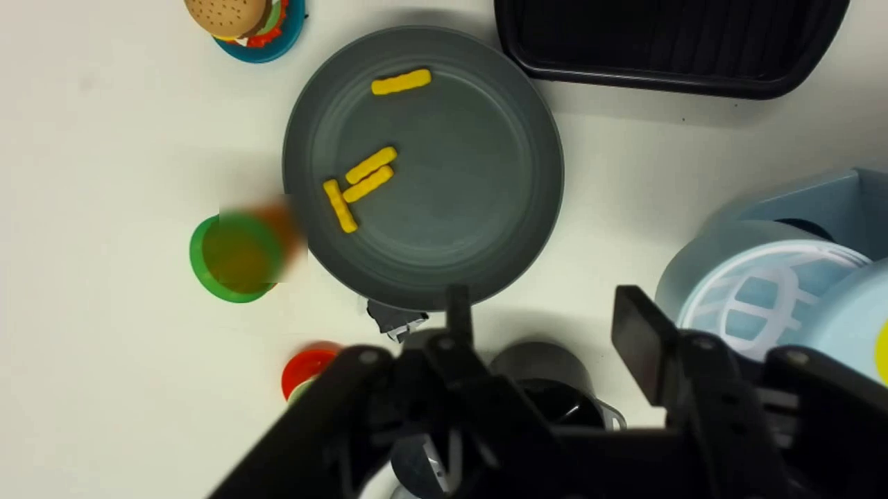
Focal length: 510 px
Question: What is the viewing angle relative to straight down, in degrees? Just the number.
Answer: 19

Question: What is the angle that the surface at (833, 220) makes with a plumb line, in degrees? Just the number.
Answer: 84

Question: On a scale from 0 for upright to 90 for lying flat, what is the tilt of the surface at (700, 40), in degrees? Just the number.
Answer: 87

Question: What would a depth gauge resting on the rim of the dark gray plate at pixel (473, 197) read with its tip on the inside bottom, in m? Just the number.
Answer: 0.024

